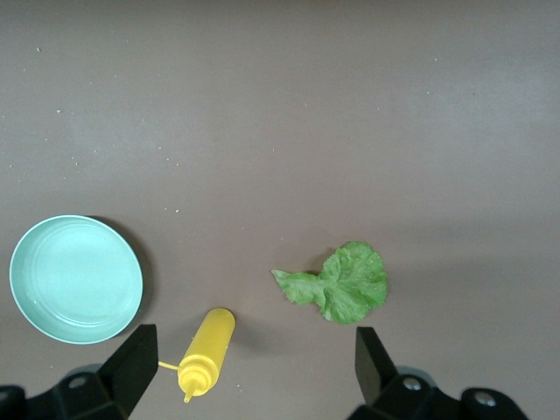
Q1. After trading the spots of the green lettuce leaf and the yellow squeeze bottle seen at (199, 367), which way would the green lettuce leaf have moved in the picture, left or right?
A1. left

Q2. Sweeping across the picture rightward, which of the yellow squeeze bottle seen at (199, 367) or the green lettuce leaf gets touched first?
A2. the yellow squeeze bottle

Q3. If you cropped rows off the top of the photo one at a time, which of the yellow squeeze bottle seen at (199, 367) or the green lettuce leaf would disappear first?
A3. the green lettuce leaf

